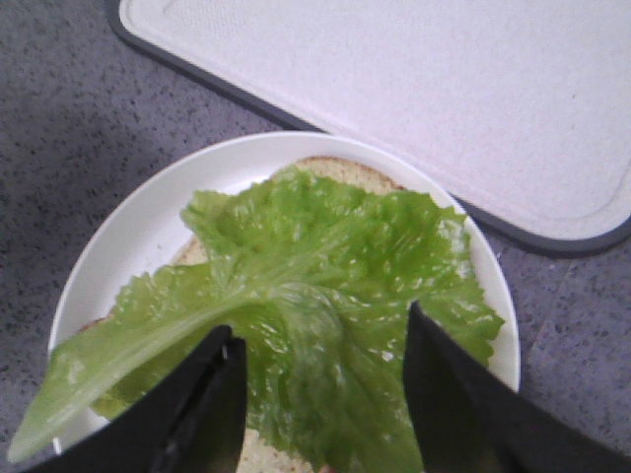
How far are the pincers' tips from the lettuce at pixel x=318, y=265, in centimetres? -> 7.0 centimetres
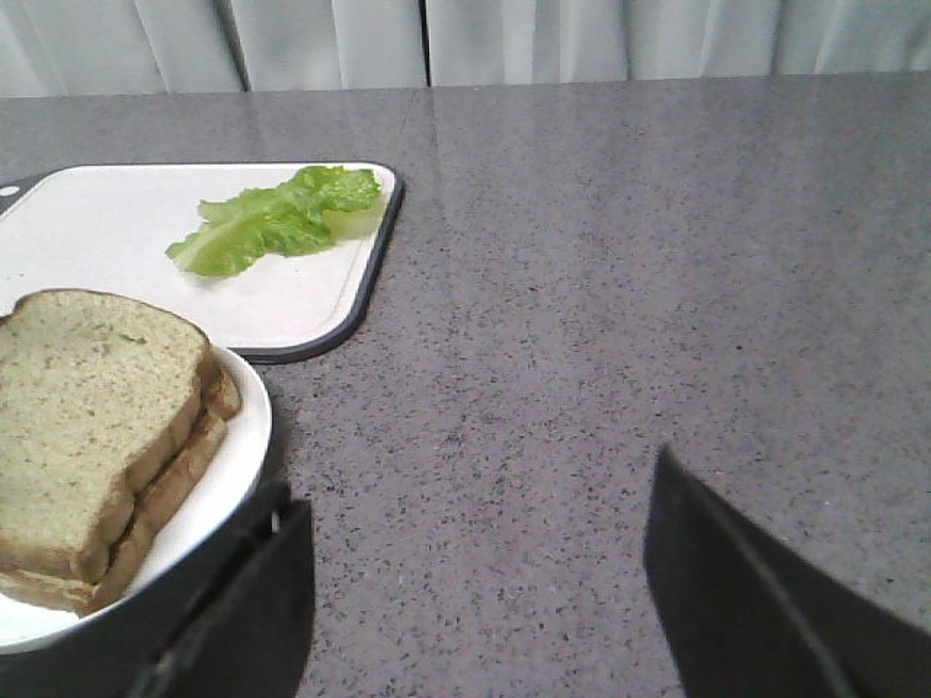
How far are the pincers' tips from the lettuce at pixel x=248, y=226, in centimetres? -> 41.9 centimetres
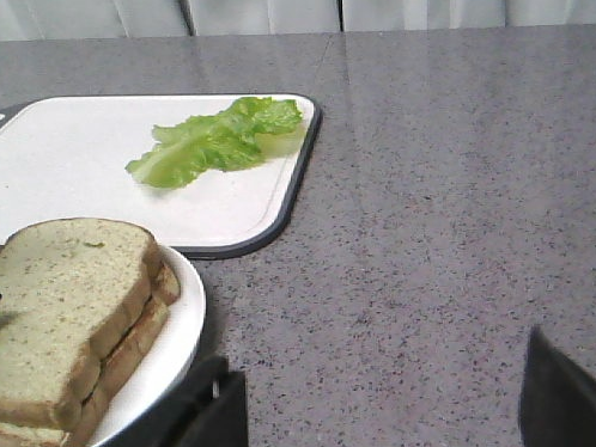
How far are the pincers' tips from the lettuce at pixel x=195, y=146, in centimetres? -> 41.9 centimetres
